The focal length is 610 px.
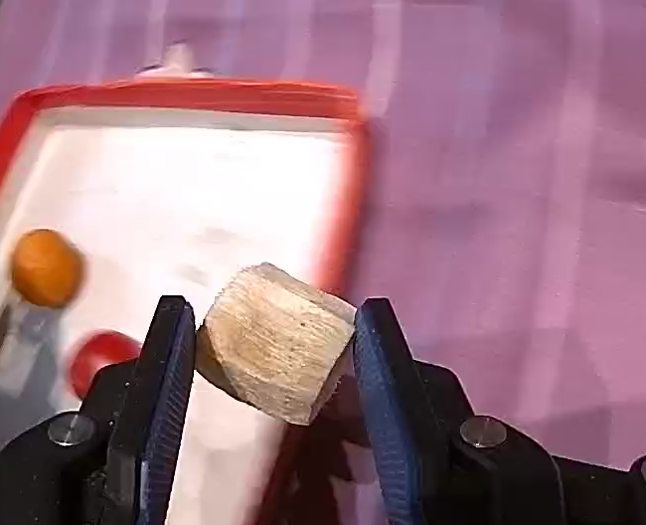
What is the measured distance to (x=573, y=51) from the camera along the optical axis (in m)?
0.21

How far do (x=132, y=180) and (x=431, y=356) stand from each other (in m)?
0.16

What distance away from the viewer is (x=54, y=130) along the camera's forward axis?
0.31m

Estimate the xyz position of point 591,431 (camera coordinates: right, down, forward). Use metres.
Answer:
(0.081, 0.053, 0.168)

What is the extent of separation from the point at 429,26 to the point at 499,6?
0.03 meters

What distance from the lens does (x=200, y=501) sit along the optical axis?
0.668ft

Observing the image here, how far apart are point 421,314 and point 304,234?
2.21 inches

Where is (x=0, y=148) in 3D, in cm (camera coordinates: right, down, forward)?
(-17.1, -5.6, 28.7)

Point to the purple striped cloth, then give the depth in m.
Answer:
(624, 26), 0.206 m

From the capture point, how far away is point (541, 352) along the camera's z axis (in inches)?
7.17

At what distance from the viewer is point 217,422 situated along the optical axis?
0.21 metres

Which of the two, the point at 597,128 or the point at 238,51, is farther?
the point at 238,51

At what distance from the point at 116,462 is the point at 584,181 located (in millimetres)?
170

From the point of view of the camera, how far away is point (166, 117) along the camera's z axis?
27.0 centimetres

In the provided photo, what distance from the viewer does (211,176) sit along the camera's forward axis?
0.26m

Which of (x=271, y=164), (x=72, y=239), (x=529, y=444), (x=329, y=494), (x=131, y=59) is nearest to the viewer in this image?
(x=529, y=444)

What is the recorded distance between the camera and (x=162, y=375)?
0.10 metres
